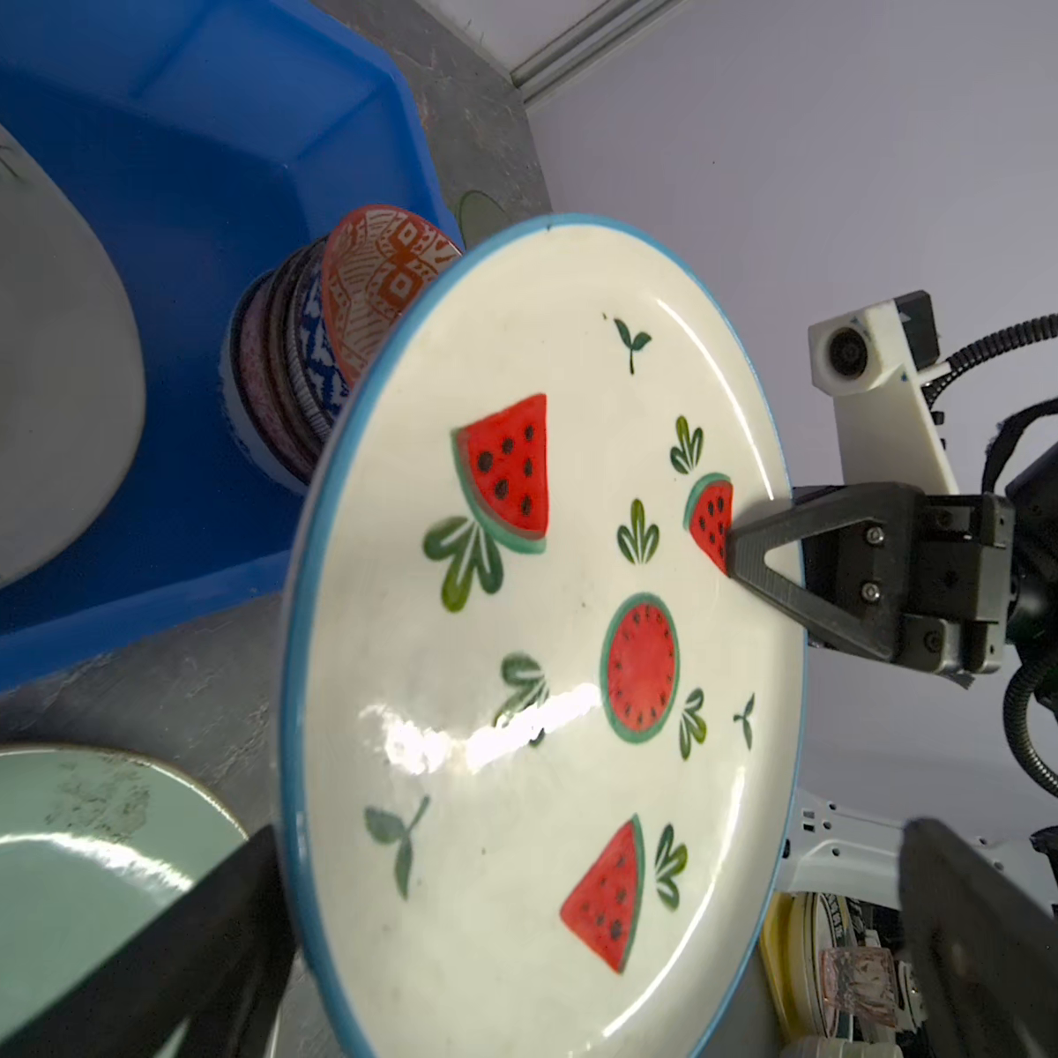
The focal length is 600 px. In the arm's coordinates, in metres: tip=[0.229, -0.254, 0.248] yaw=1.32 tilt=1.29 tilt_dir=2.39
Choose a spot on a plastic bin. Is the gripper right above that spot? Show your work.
Plastic bin: pixel (218, 122)
Where the gripper would land: (462, 869)
Gap right in the image ≈ -0.041 m
Gap up in the image ≈ 0.335 m
Image right, in the arm's axes = (cos(yaw), sin(yaw)) = (cos(1.32), sin(1.32)) = (0.248, 0.969)
Image up, in the arm's axes = (-sin(yaw), cos(yaw)) = (-0.969, 0.248)
Move = gap right × image right + gap up × image up = -0.041 × (0.248, 0.969) + 0.335 × (-0.969, 0.248) = (-0.335, 0.043) m
New position = tip + move = (0.229, -0.254) + (-0.335, 0.043) = (-0.106, -0.211) m
Length of the move = √((-0.335)² + 0.043²) = 0.338 m
Lined up (within 0.02 m)? 0.338 ≥ 0.02, so no
